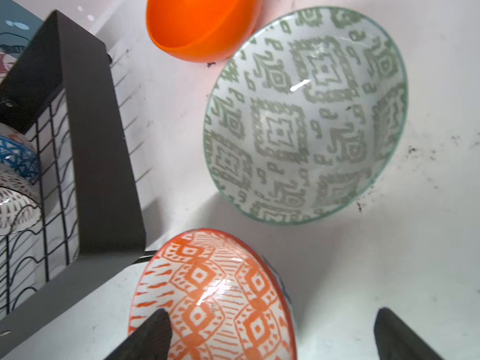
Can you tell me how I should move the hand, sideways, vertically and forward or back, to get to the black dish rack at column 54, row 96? Left: 32.0 cm, then up: 5.1 cm, then forward: 28.8 cm
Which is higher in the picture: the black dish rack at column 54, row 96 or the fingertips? The black dish rack at column 54, row 96
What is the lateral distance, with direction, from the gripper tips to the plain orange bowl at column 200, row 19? Left: 7.2 cm
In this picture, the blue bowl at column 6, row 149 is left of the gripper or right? Left
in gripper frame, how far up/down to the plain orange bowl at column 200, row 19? Up: 12.5 cm
